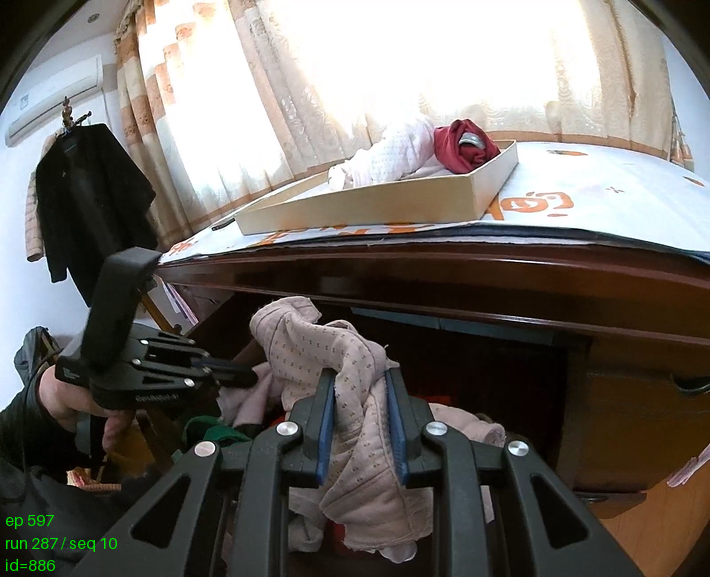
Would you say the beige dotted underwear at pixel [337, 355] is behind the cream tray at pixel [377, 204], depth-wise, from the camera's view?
no
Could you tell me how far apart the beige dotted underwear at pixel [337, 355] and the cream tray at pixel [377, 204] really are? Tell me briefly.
Around 11.6 cm, point to point.
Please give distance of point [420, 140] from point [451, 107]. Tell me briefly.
~39.2 cm
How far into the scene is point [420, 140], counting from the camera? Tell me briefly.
Maybe 26.8 cm.
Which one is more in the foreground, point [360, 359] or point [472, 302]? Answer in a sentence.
Point [360, 359] is closest.
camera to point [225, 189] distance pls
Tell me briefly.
Roughly 97.3 cm from the viewpoint.
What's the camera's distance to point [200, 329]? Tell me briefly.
Somewhere near 32.8 cm.
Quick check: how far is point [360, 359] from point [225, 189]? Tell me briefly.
Looks like 115.4 cm.
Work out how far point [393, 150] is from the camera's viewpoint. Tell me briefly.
26.2 cm from the camera.
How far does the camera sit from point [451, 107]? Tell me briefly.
49.5 cm from the camera.
